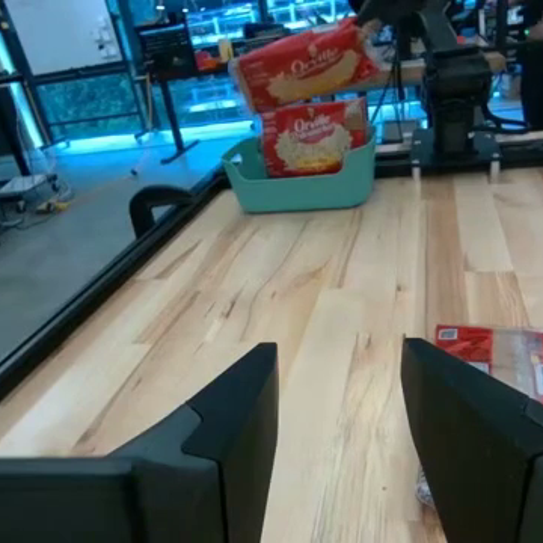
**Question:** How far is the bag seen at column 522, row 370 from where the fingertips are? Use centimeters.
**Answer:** The gap between the jaw tips and the bag seen at column 522, row 370 is about 24.2 centimeters.

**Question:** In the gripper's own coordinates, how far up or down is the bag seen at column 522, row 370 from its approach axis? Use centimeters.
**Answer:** For the arm to point straight at the bag seen at column 522, row 370, its up/down shift in the gripper's frame is 10.5 centimeters down.

